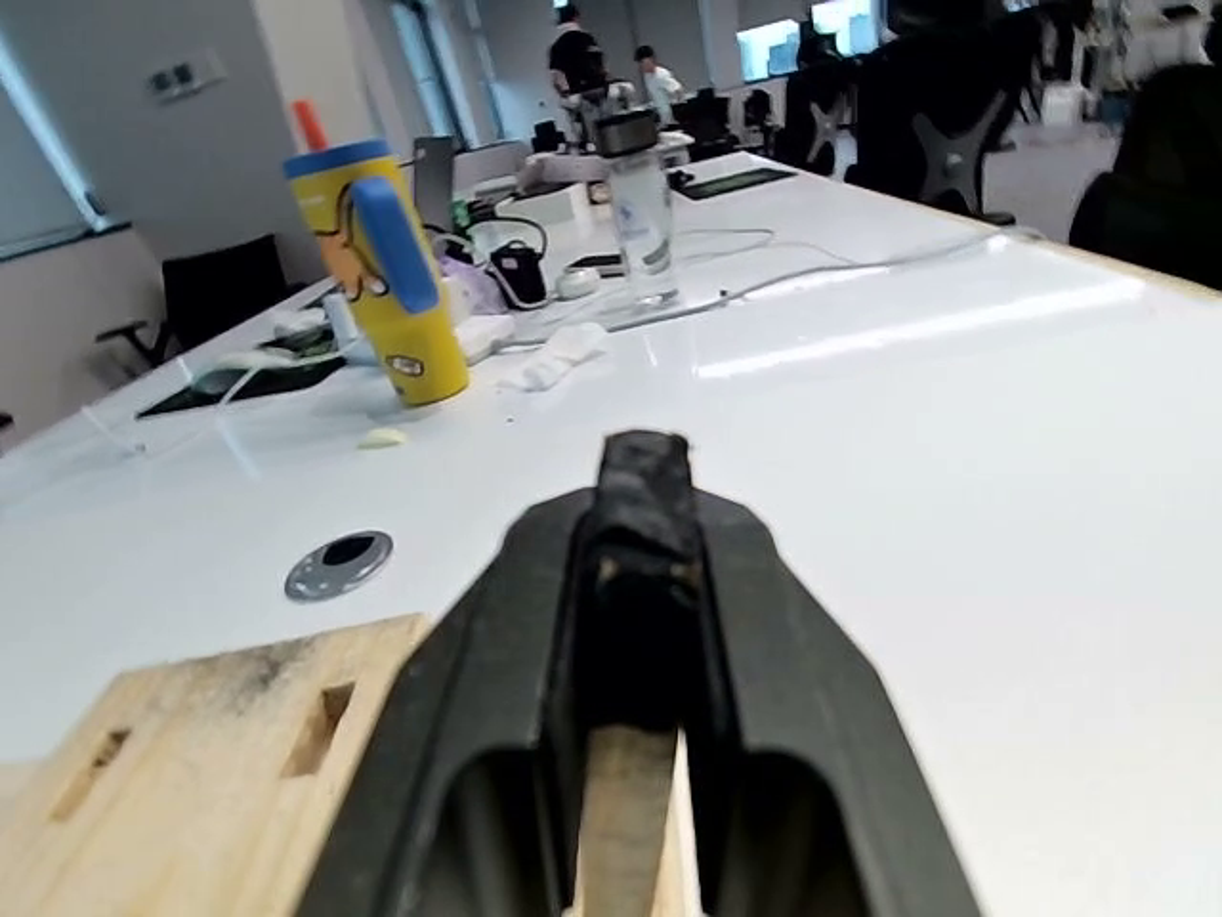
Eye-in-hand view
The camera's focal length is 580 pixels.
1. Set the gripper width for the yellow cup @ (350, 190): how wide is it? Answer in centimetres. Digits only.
7.2
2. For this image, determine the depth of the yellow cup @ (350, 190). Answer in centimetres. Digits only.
41.8
